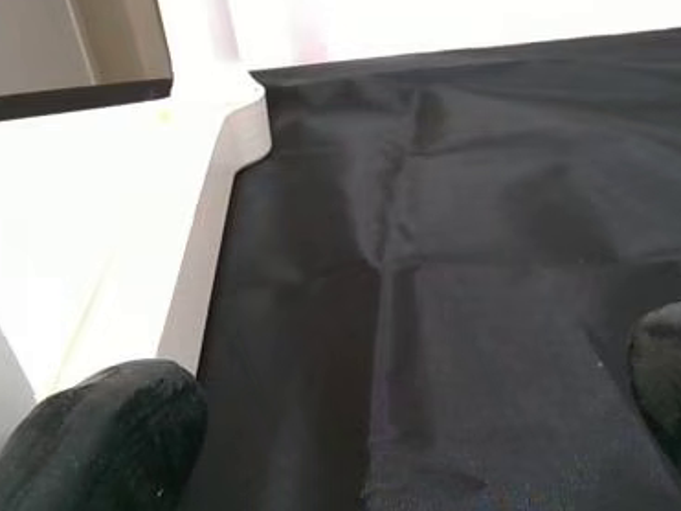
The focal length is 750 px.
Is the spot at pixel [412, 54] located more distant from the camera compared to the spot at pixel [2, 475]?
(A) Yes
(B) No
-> A
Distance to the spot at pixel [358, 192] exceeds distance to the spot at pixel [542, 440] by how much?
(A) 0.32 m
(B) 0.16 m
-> B
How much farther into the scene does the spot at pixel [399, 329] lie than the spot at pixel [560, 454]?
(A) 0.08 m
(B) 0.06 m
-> B
